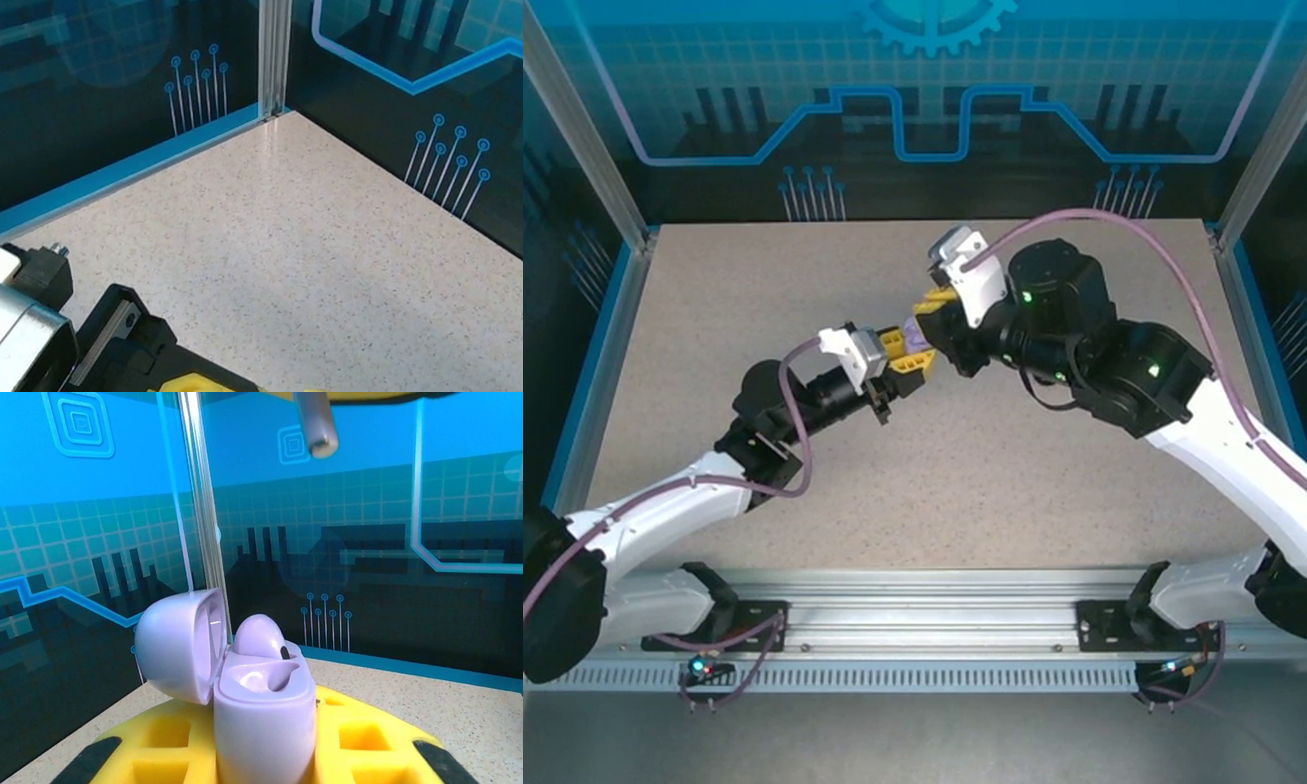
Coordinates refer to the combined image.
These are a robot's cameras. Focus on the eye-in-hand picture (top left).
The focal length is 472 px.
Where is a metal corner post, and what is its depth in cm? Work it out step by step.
Location: (272, 33)
Edge pixels: (260, 33), (289, 35)
Span in pixels = √((289 - 260)² + (35 - 33)²) = 29 px
True span ≈ 5.3 cm
Depth = focal length × true span / span in pixels = 472 × 5.3 / 29 = 86.3 cm
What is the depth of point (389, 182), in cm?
76.3
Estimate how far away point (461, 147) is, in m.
0.659
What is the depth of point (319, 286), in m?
0.620
